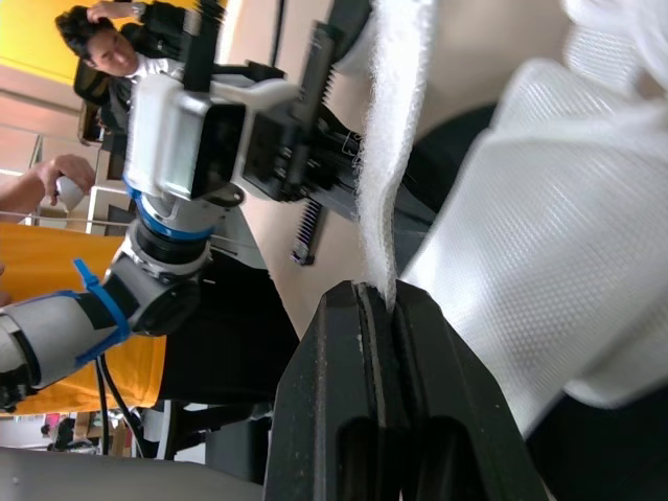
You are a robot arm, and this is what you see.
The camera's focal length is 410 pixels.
the spot at 384,237 distance to camera (cm): 8
the thin white strap at 396,157 distance to camera (cm): 7
the spot at 394,367 distance to camera (cm): 6
the spot at 275,150 distance to camera (cm): 18
the spot at 547,303 distance to camera (cm): 10
